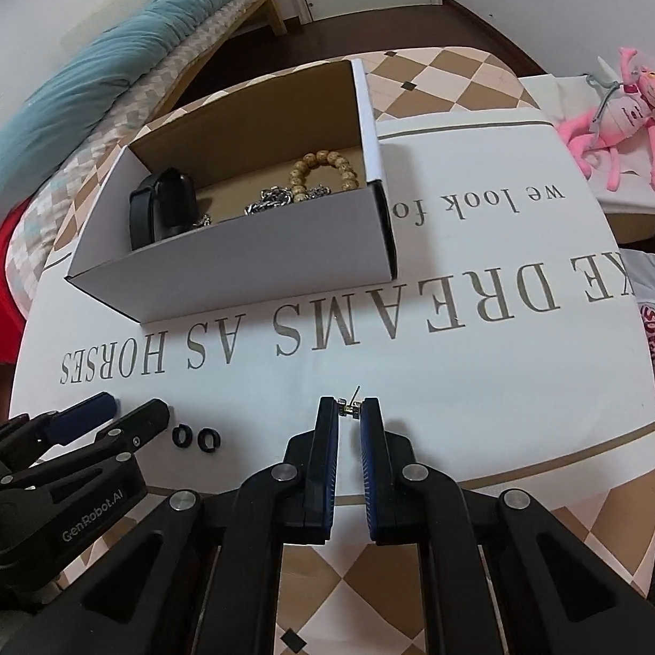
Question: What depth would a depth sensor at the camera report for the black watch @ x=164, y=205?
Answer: roughly 188 mm

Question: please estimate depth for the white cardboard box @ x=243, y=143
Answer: roughly 200 mm

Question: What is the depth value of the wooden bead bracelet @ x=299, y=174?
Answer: roughly 204 mm

